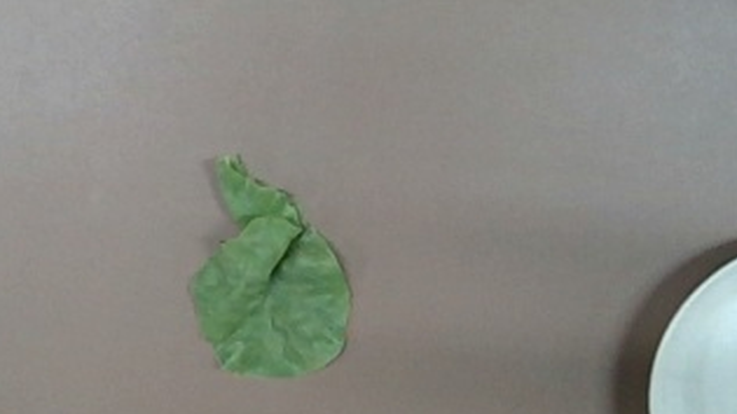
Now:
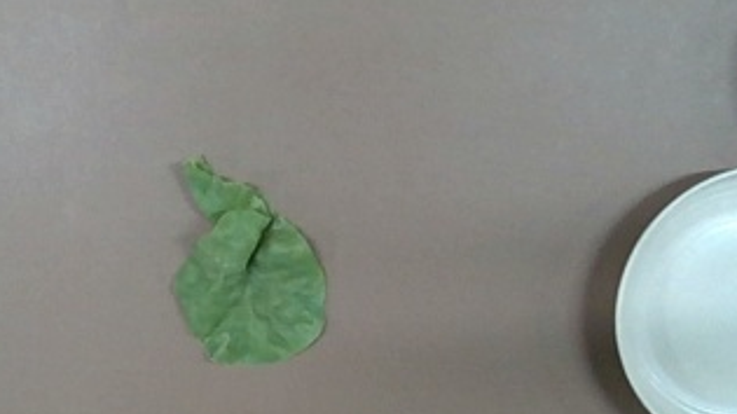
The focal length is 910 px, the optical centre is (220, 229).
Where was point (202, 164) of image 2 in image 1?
[236, 165]
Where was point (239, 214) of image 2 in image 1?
[269, 220]
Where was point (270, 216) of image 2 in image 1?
[301, 226]
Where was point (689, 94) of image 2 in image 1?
out of view
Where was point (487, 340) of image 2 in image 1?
[512, 382]
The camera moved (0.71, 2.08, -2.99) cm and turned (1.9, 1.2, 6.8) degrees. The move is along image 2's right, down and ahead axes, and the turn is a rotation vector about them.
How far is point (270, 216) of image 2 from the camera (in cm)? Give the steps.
Match in image 1: (301, 226)
Lens distortion: small
With the camera's turn undone = (301, 226) rotated by (-1.9, -1.2, -6.8) degrees = (283, 248)
Shift in y = 248 − 216 = 32 px
Pixels from centre = 248 − 229 = 19 px
Depth = (focal length × move down − pixels from centre × move ahead) / shift = (910 × 2.08 − 19 × (-2.99)) / 32 = (1892.8 − (-56.81)) / 32 = 1949.61 / 32 = 60.9 cm
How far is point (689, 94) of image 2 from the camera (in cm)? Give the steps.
Match in image 1: out of view, so can't triangulate
Estimated depth ≈ 60.9 cm
